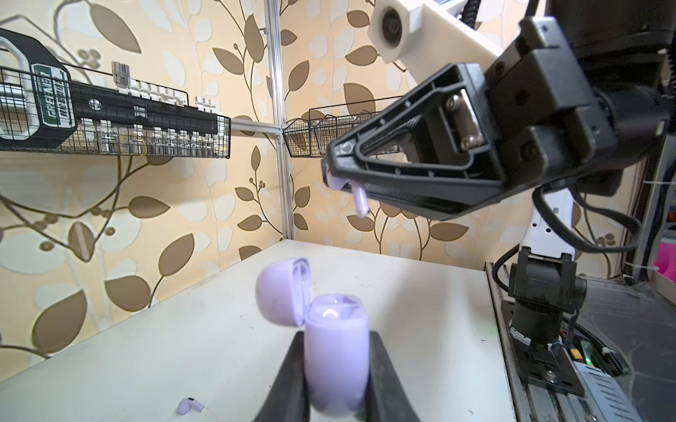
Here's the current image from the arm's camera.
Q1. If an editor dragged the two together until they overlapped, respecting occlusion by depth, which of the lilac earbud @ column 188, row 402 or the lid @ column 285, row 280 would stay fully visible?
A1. The lid

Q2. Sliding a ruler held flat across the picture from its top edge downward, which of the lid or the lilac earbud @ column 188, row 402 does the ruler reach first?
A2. The lid

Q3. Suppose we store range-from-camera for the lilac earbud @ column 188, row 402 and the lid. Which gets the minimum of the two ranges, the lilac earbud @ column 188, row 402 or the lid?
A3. The lid

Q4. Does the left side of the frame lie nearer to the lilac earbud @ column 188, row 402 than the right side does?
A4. Yes

